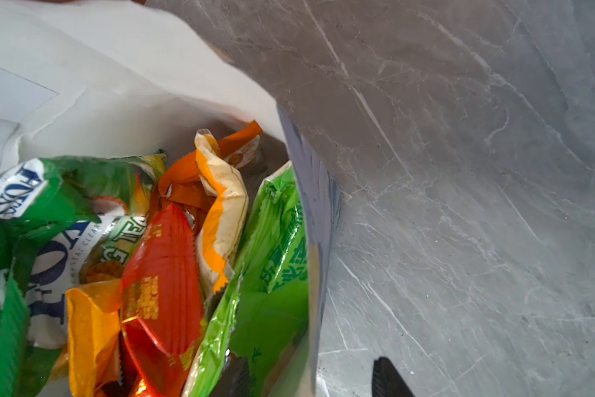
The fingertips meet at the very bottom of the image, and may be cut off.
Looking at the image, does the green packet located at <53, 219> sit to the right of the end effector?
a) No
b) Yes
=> a)
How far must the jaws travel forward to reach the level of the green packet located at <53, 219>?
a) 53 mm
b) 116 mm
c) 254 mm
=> a)
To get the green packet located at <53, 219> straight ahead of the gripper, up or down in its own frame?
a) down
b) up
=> b)
